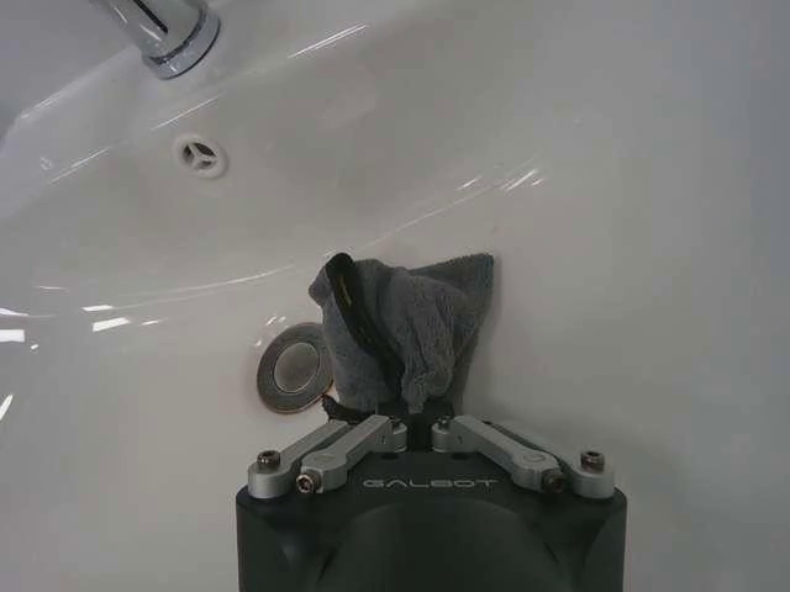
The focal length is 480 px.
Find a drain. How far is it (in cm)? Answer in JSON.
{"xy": [195, 153], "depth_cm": 25.9}
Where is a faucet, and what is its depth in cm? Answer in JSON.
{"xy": [174, 31], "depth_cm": 25.0}
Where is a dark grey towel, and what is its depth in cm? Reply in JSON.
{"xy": [426, 311], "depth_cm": 21.0}
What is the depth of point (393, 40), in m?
0.207
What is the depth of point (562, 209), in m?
0.225
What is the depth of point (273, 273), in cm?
30.5
